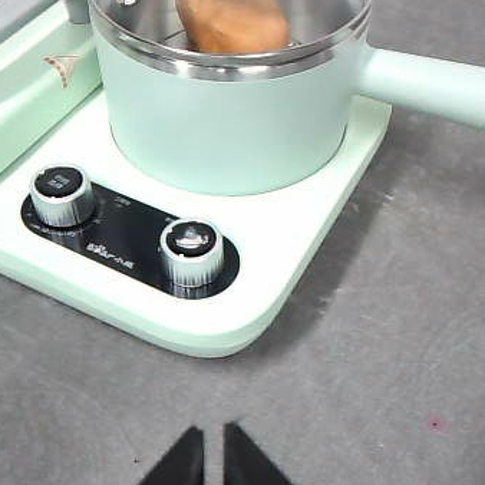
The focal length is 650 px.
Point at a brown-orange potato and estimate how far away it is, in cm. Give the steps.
Position in the image: (233, 15)
Edges: (178, 10), (280, 10)
Size in pixels = 280 - 178 = 102 px
Actual size ~ 6.0 cm
Depth = focal length * actual size / size in pixels = 650 * 6.0 / 102 = 38.2 cm
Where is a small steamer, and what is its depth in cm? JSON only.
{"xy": [230, 116], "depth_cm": 33.8}
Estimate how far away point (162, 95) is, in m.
0.34
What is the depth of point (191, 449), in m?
0.11
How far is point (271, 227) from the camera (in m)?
0.37
